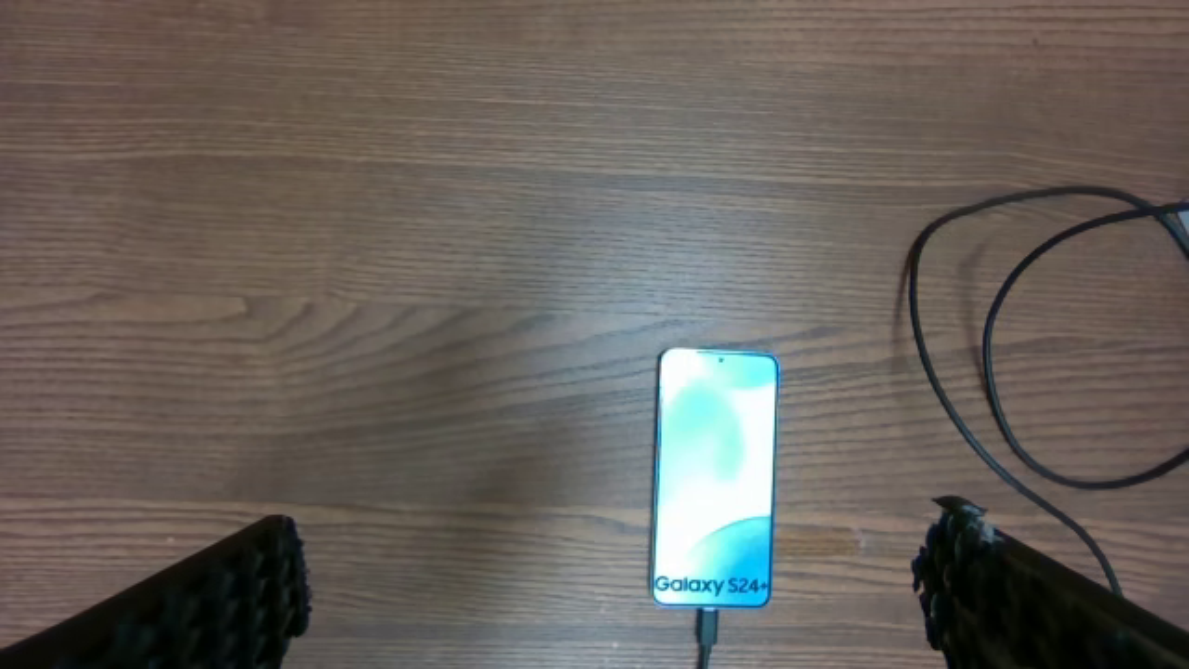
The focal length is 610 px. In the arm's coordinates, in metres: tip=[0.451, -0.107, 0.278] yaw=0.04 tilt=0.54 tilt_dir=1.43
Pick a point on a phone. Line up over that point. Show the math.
Phone: at (716, 478)
Spot straight below the gripper: (546, 422)
Gap right in the image ≈ 0.105 m
Gap up in the image ≈ -0.033 m
Image right, in the arm's axes = (cos(yaw), sin(yaw)) = (cos(0.04), sin(0.04)) = (0.999, 0.040)
Image up, in the arm's axes = (-sin(yaw), cos(yaw)) = (-0.040, 0.999)
Move = gap right · image right + gap up · image up = 0.105 · (0.999, 0.040) + (-0.033) · (-0.040, 0.999) = (0.106, -0.029) m
Goal = tip + move = (0.451, -0.107) + (0.106, -0.029) = (0.557, -0.136) m
Distance to move = √(0.106² + (-0.029)²) = 0.110 m
Lined up already (within 0.02 m)? 0.110 ≥ 0.02, so no
